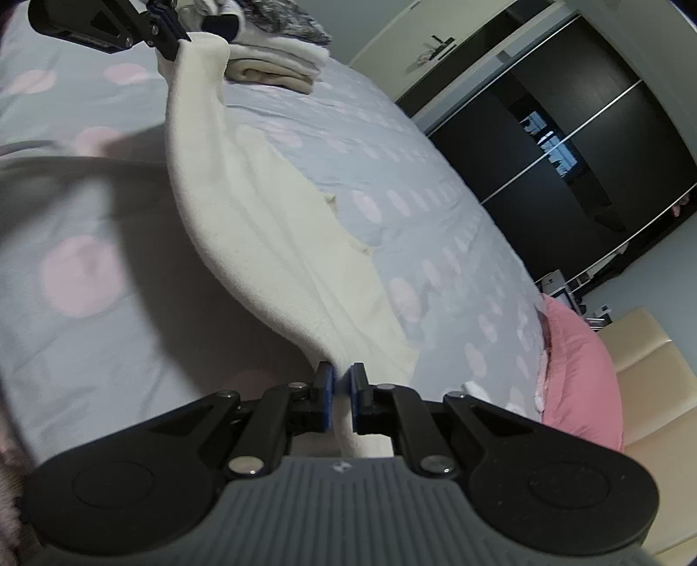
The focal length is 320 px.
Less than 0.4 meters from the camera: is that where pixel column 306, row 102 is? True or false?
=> false
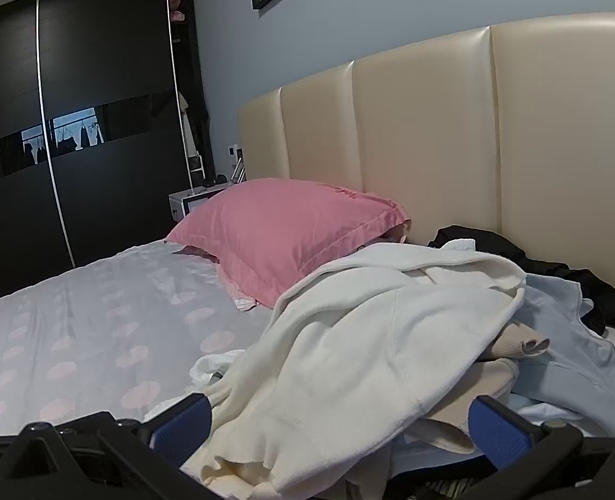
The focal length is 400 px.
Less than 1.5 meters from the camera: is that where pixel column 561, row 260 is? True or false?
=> true
